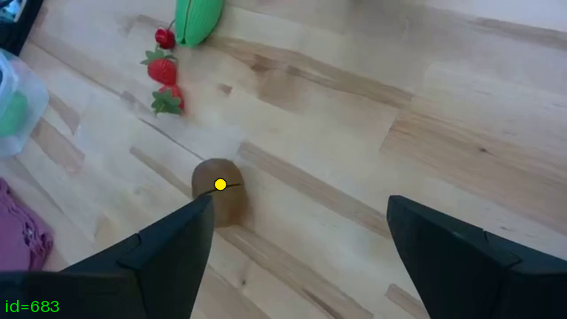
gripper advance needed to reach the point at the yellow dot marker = 13.5 centimeters
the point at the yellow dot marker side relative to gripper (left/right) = Left
